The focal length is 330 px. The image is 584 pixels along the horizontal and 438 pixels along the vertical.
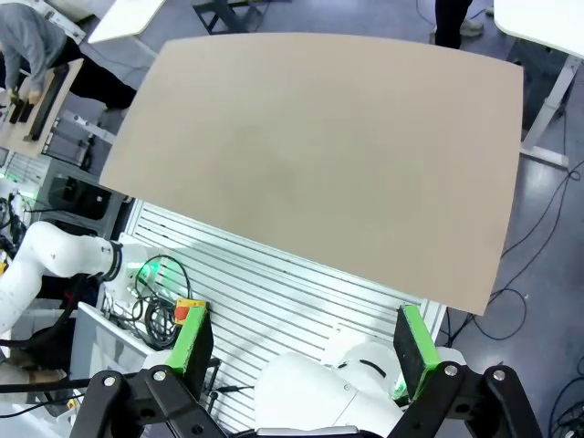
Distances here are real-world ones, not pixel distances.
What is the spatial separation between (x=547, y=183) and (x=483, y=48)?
0.894m

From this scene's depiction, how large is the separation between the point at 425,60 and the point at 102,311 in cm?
133.1

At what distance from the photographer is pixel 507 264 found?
4.217 feet

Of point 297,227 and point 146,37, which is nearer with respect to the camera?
point 297,227

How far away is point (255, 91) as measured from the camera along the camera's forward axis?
2.779 feet

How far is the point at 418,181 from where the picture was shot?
2.128 ft

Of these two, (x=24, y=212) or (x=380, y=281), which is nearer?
(x=380, y=281)

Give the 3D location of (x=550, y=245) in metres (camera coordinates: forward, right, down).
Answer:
(1.214, 1.203, 0.094)

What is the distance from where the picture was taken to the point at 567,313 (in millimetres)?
1118

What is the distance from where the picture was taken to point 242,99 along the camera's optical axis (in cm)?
85.7

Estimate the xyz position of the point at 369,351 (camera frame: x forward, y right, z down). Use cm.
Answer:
(67.1, 16.4, 27.4)

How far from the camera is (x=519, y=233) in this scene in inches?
50.70

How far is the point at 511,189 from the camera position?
57.3 cm

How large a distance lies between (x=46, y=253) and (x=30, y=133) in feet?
4.220

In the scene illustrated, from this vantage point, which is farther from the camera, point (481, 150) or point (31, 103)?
point (31, 103)

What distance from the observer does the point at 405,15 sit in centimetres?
173.4

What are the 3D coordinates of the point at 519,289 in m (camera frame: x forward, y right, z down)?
(1.240, 1.029, 0.291)

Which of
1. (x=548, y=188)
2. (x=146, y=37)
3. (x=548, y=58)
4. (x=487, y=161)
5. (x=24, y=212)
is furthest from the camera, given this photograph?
(x=146, y=37)

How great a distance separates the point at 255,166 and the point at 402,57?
46.0cm

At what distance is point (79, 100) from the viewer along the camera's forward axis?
9.548 feet

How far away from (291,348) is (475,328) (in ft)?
3.161

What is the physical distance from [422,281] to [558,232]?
117.5cm

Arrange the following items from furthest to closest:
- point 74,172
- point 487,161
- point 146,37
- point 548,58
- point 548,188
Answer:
point 146,37
point 74,172
point 548,188
point 548,58
point 487,161
